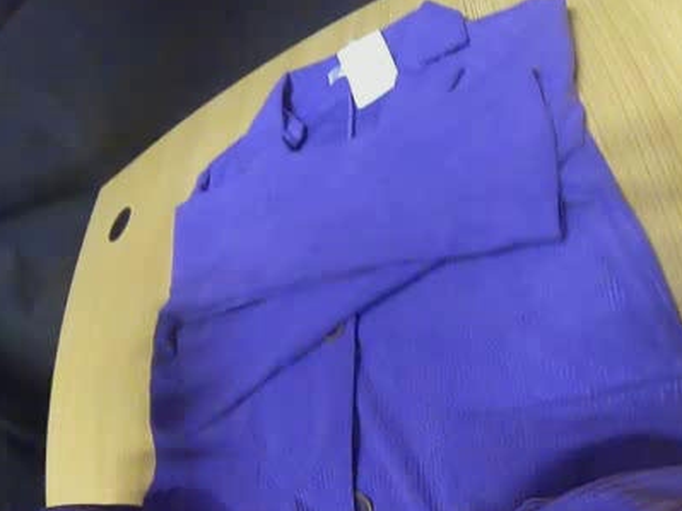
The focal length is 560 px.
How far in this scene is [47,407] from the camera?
111.6 centimetres

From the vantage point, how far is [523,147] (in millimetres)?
304

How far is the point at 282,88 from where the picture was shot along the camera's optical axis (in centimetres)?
53.1

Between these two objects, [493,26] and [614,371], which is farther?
[493,26]

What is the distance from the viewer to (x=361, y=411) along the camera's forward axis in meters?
0.289

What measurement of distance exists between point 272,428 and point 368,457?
0.078m

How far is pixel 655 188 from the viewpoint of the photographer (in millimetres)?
250

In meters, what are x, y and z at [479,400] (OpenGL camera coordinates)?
(0.065, -0.079, -0.248)

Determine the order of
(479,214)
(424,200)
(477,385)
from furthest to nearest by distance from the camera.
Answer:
(424,200) → (479,214) → (477,385)

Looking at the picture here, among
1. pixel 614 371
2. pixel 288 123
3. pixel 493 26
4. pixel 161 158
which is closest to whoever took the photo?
pixel 614 371

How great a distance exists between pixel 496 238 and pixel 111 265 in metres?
0.558

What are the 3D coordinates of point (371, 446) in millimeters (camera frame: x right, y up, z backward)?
(13, -113, -274)

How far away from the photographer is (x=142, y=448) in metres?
0.454

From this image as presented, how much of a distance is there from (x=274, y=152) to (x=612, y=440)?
1.260ft

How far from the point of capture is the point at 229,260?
0.421m

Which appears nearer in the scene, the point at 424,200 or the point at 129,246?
the point at 424,200

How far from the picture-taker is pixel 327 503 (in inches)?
10.71

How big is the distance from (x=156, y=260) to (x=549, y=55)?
1.481ft

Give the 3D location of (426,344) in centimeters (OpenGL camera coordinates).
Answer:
(4.4, -5.3, -28.3)

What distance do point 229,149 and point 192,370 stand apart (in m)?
0.272

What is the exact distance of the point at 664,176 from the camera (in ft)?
0.818

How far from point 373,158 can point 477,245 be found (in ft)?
0.444

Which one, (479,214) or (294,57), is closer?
(479,214)
